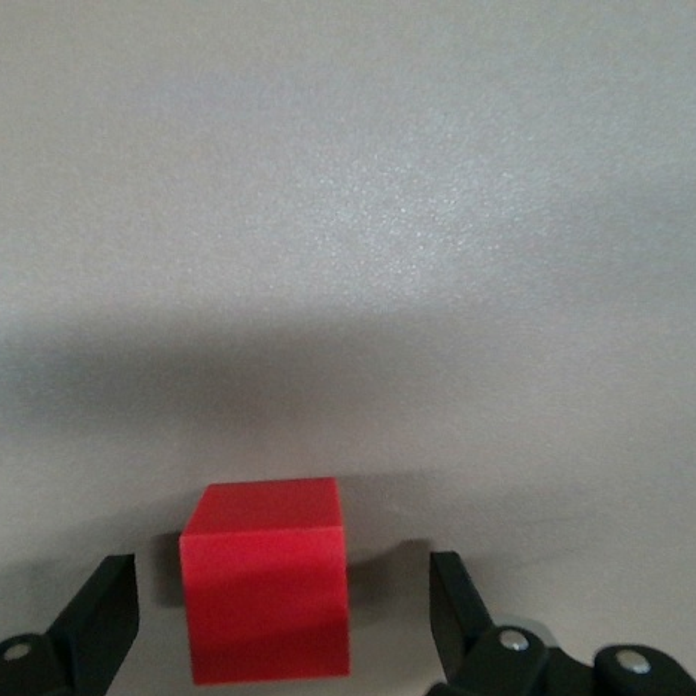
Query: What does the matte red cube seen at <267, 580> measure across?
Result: 35 mm
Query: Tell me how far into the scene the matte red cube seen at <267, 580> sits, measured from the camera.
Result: 123 mm
